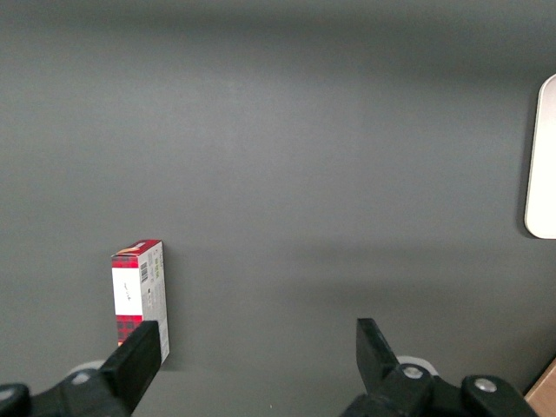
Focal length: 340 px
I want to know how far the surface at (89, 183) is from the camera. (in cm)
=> 54.7
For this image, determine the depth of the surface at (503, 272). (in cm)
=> 56.4
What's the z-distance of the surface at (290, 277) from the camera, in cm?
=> 56.9
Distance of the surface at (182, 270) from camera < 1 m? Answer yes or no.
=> yes
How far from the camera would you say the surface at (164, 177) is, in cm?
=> 54.6
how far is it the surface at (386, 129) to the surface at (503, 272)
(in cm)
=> 31.4
